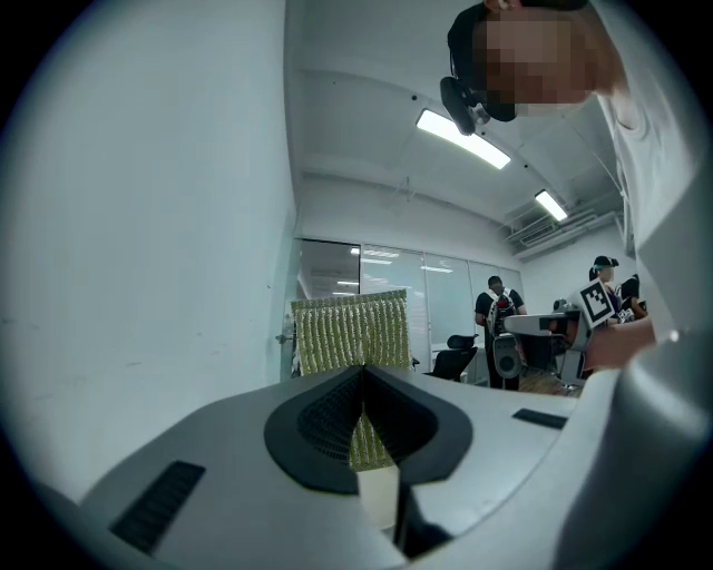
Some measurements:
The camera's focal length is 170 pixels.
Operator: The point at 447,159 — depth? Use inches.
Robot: 81
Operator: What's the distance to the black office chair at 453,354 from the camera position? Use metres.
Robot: 1.45
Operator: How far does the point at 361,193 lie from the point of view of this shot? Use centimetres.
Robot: 273
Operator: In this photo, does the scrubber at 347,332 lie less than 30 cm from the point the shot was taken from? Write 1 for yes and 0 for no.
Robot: 1
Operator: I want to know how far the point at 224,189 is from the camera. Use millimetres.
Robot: 514
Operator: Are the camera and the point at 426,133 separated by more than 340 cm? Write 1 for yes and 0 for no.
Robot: 0
